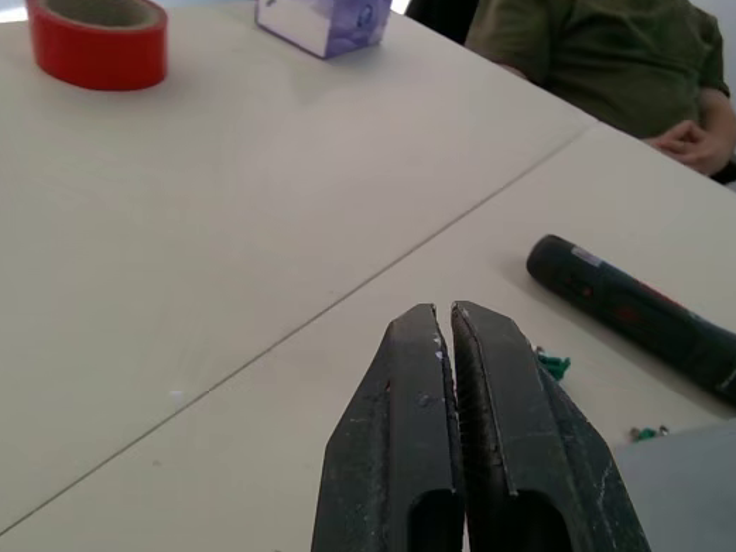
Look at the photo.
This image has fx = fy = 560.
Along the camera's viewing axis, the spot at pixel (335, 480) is 6.2 cm out.
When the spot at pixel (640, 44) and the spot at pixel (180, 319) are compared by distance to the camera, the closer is the spot at pixel (180, 319).
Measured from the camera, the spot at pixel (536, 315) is 35.1 cm away.
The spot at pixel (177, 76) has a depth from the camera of 47.0 cm.
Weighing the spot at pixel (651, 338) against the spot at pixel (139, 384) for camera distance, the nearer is the spot at pixel (139, 384).
